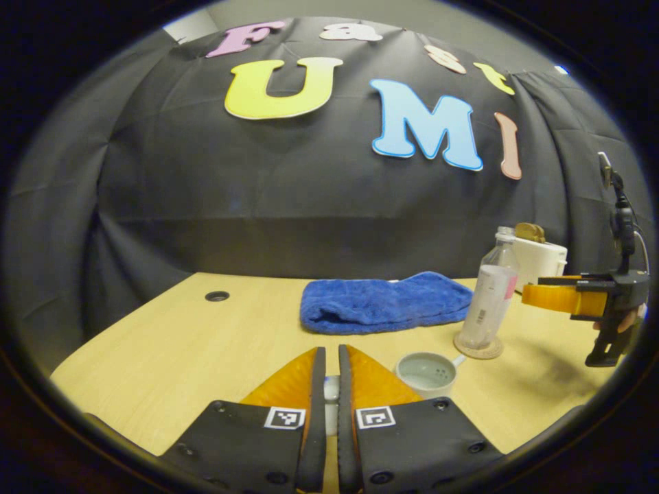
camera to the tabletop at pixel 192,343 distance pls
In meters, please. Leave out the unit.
0.276
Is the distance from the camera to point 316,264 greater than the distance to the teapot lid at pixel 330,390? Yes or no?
yes
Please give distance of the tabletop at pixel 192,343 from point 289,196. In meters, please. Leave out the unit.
0.449
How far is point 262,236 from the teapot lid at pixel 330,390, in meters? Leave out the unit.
0.537
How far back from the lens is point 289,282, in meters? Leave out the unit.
0.589
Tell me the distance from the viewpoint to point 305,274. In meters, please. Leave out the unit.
0.610
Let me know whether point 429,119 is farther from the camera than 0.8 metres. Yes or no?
no
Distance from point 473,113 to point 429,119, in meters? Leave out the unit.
0.229
